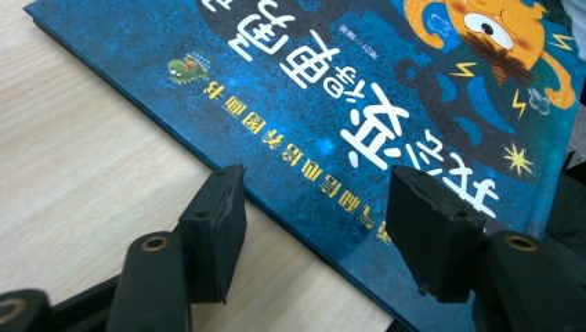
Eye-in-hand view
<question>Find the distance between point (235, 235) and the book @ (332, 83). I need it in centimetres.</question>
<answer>around 7.3 centimetres</answer>
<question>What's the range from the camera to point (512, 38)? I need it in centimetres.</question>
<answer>around 18.2 centimetres</answer>
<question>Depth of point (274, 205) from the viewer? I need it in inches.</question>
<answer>around 3.7 inches</answer>
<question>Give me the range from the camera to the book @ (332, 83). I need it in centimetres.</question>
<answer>around 12.1 centimetres</answer>
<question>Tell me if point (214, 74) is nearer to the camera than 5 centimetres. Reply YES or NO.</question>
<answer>NO</answer>
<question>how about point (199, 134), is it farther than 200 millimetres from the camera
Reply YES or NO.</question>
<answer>NO</answer>
